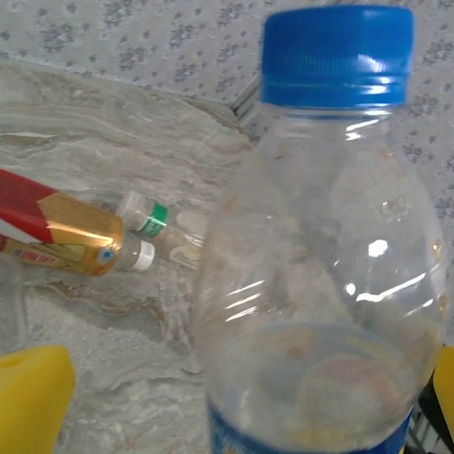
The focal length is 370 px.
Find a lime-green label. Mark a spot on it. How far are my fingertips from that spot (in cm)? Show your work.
Where the fingertips would meet: pixel (252, 367), depth ≈ 9.3 cm
Lime-green label: pixel (155, 222), depth ≈ 41.9 cm
Forward = object depth - fingertip depth = 41.9 - 9.3 = 32.6 cm
Right of the fingertips ≈ -10.5 cm
Down from the fingertips ≈ -4.0 cm
Straight-line distance = √(forward² + right² + down²) = √(32.6² + (-10.5)² + (-4.0)²) = 34.5 cm
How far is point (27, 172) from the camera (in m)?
0.392
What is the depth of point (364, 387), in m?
0.102
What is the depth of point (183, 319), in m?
0.431
